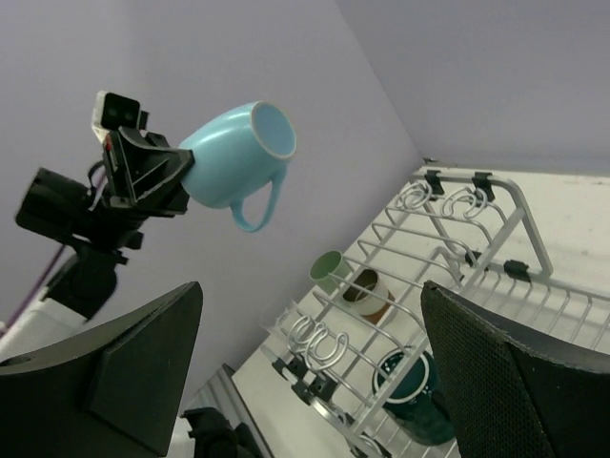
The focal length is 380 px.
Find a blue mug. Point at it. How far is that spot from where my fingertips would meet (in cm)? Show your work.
Where the fingertips would meet: at (309, 280), depth ≈ 14.9 cm
Blue mug: at (244, 150), depth ≈ 33.0 cm
Forward = object depth - fingertip depth = 33.0 - 14.9 = 18.1 cm
Right of the fingertips ≈ -5.9 cm
Down from the fingertips ≈ -9.2 cm
Total distance = √(forward² + right² + down²) = √(18.1² + (-5.9)² + (-9.2)²) = 21.1 cm
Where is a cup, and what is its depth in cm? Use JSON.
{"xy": [412, 405], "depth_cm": 40.0}
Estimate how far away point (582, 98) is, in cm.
57.6
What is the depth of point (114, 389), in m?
0.082
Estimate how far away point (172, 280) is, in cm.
77.1
